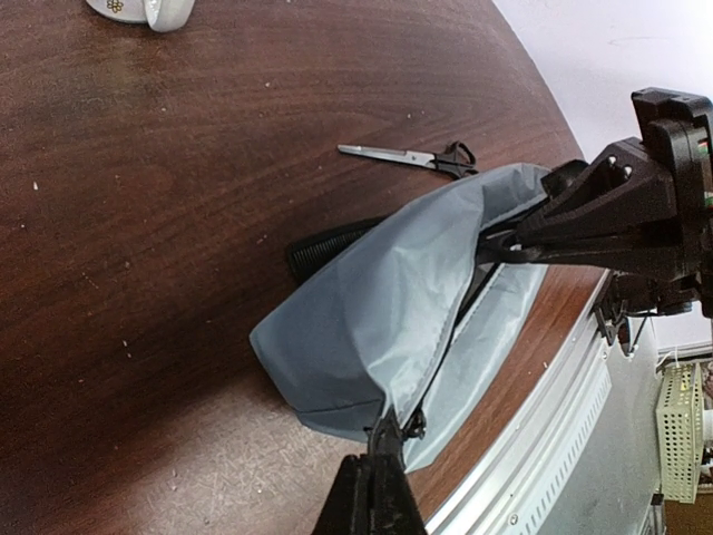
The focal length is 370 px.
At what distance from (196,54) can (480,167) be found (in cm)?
27.4

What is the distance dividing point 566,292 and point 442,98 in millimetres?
262

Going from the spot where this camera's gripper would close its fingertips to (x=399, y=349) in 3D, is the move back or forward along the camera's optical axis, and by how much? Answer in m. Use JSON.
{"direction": "forward", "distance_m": 0.026}

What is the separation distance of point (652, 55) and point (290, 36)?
638 mm

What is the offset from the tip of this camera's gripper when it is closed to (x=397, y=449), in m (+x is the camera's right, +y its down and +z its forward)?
(0.007, -0.007, 0.002)

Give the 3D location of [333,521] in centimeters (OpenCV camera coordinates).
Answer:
(-0.6, 4.7, 6.3)

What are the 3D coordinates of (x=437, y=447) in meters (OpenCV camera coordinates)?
(0.027, 0.064, 0.131)

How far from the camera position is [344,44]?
0.925 feet

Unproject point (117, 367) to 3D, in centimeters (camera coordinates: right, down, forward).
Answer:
(-11.6, 4.1, 14.5)

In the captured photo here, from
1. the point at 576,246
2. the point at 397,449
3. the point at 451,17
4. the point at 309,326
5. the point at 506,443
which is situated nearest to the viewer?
the point at 397,449

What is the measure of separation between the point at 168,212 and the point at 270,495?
0.157 metres

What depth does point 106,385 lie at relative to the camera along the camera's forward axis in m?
0.140

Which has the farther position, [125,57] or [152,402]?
[125,57]

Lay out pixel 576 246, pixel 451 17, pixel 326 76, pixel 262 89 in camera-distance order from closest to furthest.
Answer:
pixel 576 246 < pixel 262 89 < pixel 326 76 < pixel 451 17

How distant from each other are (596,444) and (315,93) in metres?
0.493

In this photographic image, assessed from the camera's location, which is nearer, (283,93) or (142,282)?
(142,282)

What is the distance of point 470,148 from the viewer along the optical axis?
348mm

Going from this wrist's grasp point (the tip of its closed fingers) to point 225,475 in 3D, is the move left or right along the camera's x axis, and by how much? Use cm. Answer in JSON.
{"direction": "left", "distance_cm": 7.1}

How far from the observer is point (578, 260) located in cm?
15.8

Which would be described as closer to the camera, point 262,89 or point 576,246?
point 576,246

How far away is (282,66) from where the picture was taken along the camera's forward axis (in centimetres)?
23.8

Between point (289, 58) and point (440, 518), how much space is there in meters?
0.354

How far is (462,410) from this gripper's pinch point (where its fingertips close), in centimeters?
6.3

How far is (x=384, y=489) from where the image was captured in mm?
74

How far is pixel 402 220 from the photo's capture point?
15.6 centimetres

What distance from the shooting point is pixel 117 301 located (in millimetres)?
151

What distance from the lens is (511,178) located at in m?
0.188
